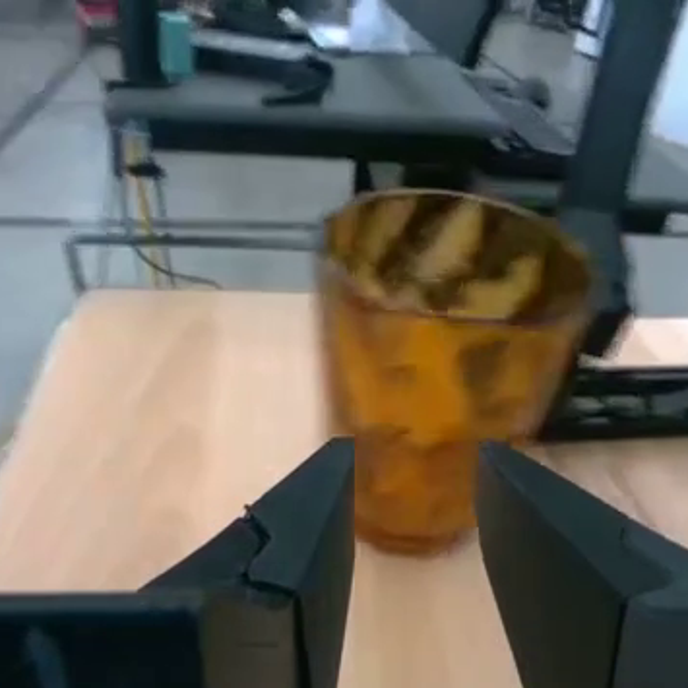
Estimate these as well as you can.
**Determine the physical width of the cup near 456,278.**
Maybe 7.0cm.

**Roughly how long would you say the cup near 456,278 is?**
Probably 12.8cm.

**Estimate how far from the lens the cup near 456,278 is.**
22.9cm or so.

